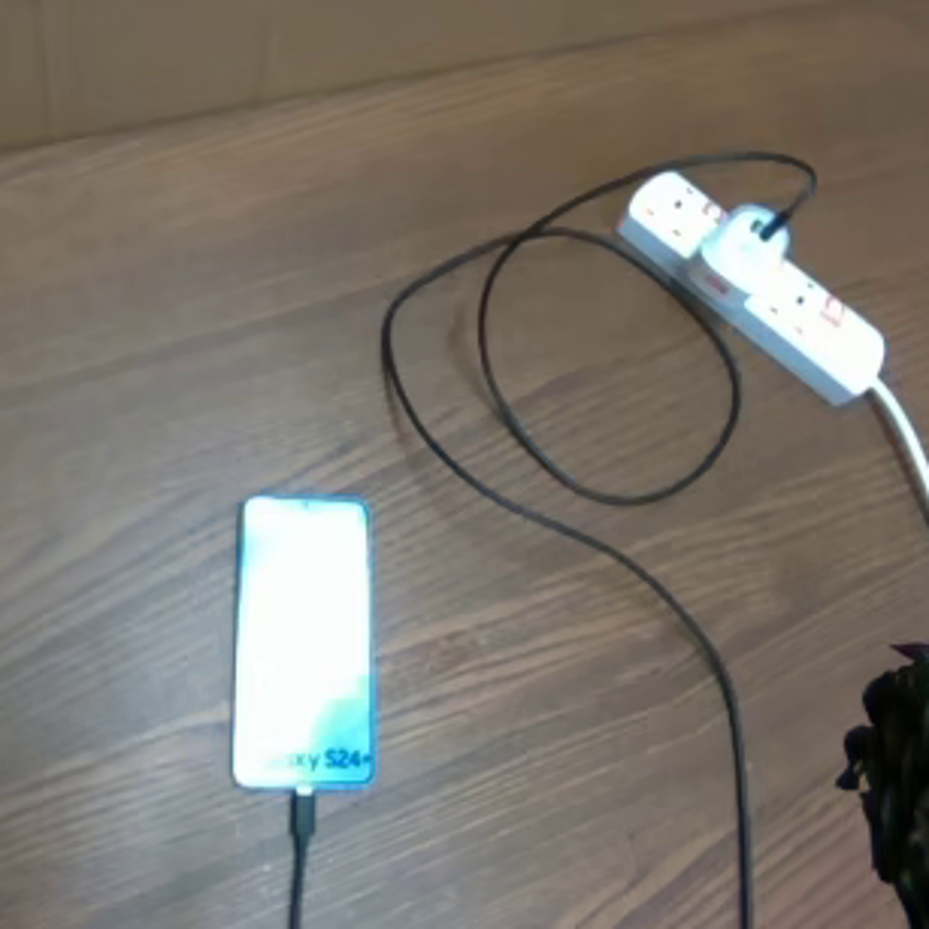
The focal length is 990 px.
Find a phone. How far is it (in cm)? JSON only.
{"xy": [304, 685], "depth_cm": 53.5}
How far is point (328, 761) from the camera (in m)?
0.52
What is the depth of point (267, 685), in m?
0.53
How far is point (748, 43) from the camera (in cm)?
83.3
